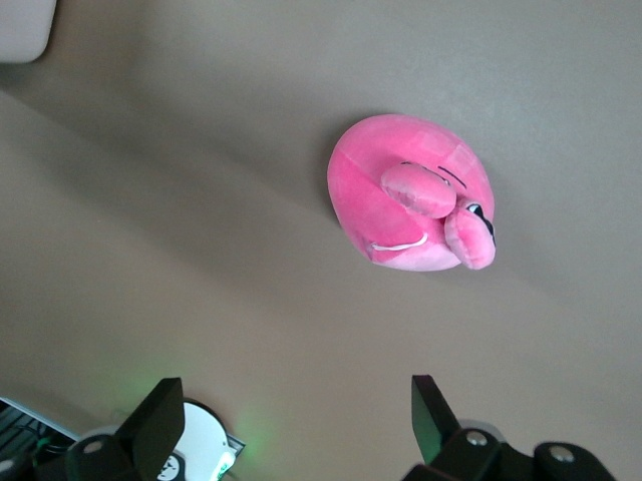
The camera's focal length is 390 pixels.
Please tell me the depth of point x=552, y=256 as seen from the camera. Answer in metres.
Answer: 0.481 m.
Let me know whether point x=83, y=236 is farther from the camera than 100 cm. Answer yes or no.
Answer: No.
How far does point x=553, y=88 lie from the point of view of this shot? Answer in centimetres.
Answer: 42.0 cm.
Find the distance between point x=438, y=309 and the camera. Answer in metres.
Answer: 0.530 m.
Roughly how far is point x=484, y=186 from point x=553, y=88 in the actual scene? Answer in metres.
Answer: 0.156 m.
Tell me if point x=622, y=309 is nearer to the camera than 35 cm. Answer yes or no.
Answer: No.
